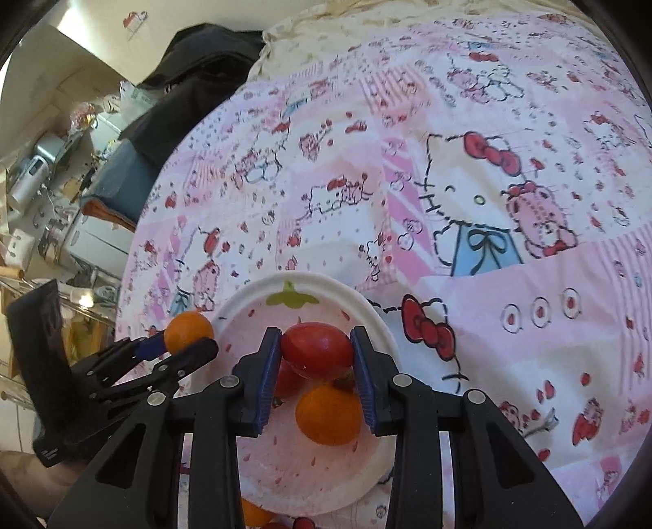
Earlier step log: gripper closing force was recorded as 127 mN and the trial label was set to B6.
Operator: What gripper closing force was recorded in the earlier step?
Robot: 127 mN
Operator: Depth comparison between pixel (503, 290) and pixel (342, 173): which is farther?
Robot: pixel (342, 173)
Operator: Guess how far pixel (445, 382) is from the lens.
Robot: approximately 0.129 meters
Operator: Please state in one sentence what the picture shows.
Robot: A black two-jawed gripper is holding a red, tomato-like fruit above a pink plate on a bed with cartoon-patterned bedding.
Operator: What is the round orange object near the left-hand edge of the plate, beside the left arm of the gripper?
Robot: It is a small orange fruit resembling a mandarin.
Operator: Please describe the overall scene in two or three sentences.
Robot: A black gripper reaches over a bed covered in pink and white fabric printed with cartoon cats and red bows. Beneath its jaws is a pink plate with red and orange fruits on and around it. A dark bag or garment and a cluttered area of assorted household items are visible toward the upper left.
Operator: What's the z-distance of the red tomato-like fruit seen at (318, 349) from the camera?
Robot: approximately 0.105 meters
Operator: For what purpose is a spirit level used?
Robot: A spirit level is used to check whether a surface is horizontal or vertical.
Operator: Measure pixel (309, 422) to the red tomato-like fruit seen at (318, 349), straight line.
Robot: approximately 0.067 meters
